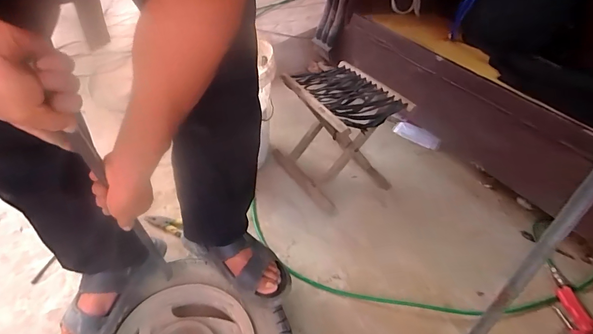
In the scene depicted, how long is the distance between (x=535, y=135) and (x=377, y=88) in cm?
40.2

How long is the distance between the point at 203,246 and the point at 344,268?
361 millimetres

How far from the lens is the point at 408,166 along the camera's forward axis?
1.330 meters

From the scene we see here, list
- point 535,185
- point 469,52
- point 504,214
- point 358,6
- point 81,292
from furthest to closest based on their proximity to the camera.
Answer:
point 358,6, point 469,52, point 504,214, point 535,185, point 81,292

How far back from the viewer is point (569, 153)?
0.890 metres

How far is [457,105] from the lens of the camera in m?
1.130

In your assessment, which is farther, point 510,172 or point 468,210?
point 468,210

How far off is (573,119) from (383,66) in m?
0.648

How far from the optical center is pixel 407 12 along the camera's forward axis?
1.550 m

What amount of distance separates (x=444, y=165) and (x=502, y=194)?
204 millimetres

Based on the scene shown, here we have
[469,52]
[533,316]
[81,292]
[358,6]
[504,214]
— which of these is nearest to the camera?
[81,292]

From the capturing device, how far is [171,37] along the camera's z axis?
1.102ft

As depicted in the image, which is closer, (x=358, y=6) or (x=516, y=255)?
(x=516, y=255)

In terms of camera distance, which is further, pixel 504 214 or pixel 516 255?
pixel 504 214

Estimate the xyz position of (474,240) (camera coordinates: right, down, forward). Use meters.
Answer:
(0.507, 0.211, 1.092)

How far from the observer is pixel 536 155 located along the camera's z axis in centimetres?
94.6

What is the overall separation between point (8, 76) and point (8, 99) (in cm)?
2.0

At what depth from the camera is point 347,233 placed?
100.9cm

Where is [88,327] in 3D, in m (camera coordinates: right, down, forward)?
(-0.373, 0.288, 0.621)

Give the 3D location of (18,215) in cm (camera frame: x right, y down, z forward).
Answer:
(-75.8, 13.3, 92.4)

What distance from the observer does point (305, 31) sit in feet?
5.634

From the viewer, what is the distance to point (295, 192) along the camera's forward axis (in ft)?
3.601

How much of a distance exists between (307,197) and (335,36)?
750 millimetres
